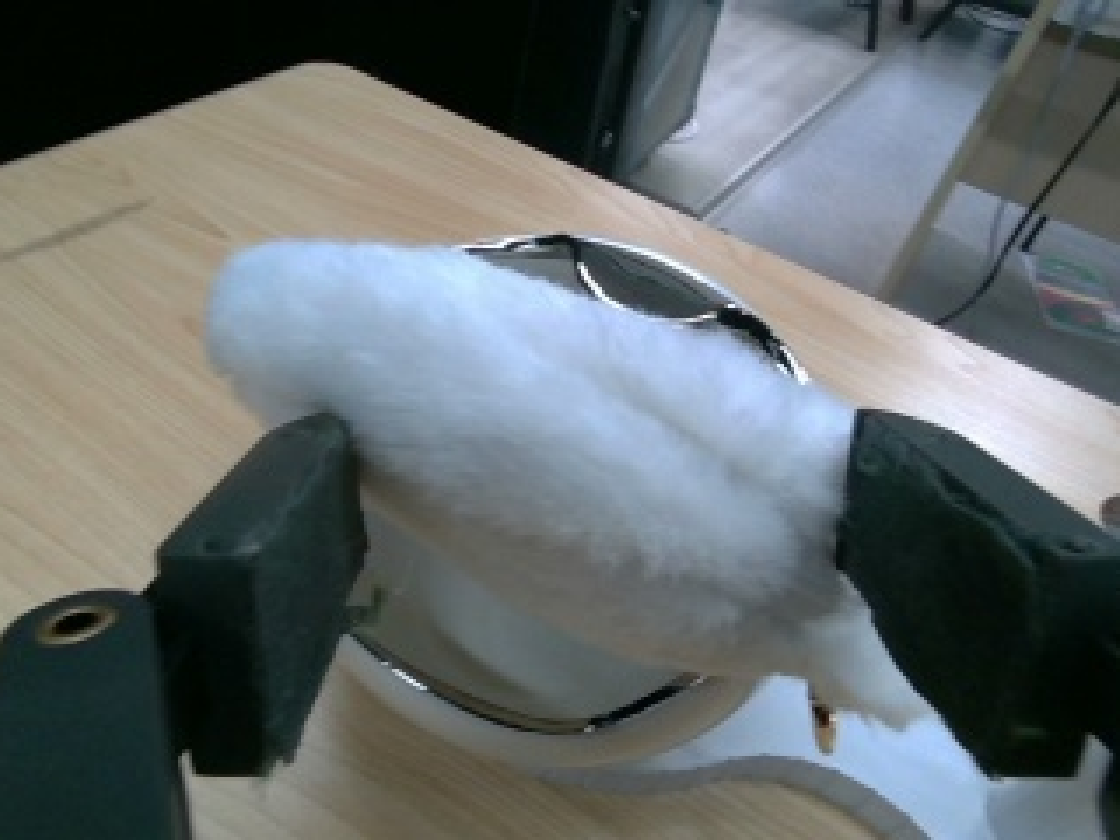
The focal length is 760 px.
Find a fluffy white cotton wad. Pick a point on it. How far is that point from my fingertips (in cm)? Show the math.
Where the fingertips would meet: at (600, 463), depth ≈ 11.2 cm
Fluffy white cotton wad: at (600, 456), depth ≈ 9.4 cm
Forward = object depth − fingertip depth = 9.4 − 11.2 = -1.8 cm
Right of the fingertips ≈ -0.1 cm
Down from the fingertips ≈ -0.2 cm
Distance = √(forward² + right² + down²) = √((-1.8)² + (-0.1)² + (-0.2)²) = 1.8 cm
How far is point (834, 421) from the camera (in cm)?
10.6
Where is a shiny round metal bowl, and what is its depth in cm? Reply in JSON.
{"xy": [540, 701], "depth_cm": 14.7}
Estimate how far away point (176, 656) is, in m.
0.065
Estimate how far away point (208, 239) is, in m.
0.367
